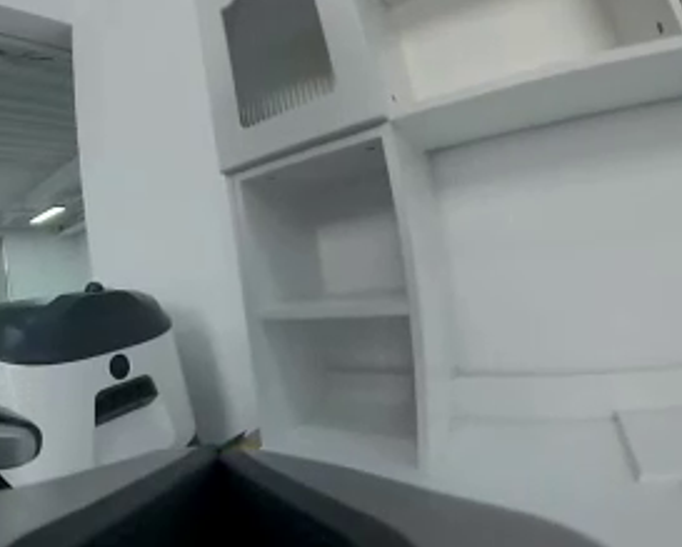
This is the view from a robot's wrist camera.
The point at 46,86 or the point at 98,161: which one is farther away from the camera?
The point at 46,86.
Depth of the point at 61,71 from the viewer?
1.83 m.
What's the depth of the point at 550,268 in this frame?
0.67 m.
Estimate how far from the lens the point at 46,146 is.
2.76 m.
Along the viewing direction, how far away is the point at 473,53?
0.67 m.
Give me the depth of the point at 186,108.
0.98 m.
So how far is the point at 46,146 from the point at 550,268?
3.99 m.
